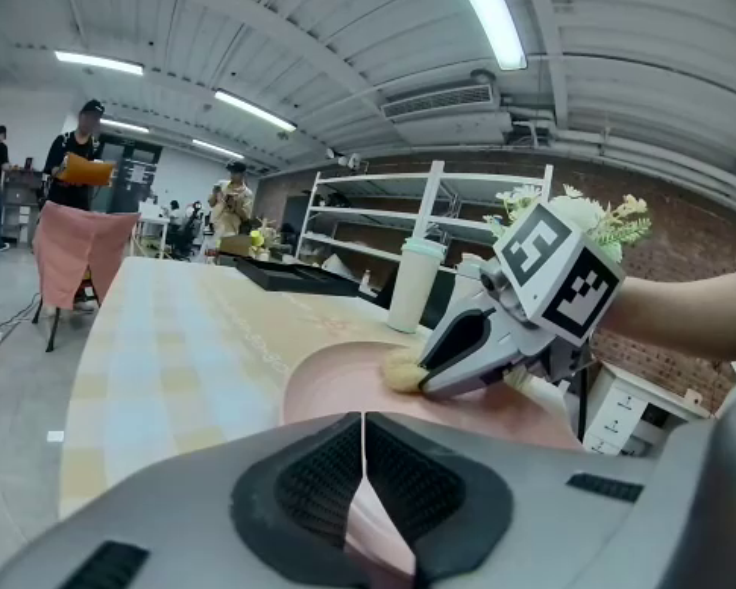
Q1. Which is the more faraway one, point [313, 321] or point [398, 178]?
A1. Point [398, 178]

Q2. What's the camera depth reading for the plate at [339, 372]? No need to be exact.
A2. Approx. 0.21m

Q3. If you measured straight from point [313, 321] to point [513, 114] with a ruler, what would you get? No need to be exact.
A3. Approx. 2.72m

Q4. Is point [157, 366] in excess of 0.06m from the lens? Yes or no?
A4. Yes

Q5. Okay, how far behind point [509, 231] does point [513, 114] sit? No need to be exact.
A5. Approx. 1.53m

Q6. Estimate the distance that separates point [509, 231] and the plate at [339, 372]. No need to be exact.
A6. Approx. 0.20m

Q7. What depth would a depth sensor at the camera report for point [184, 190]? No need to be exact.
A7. Approx. 4.49m

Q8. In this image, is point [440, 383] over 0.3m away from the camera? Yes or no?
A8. No

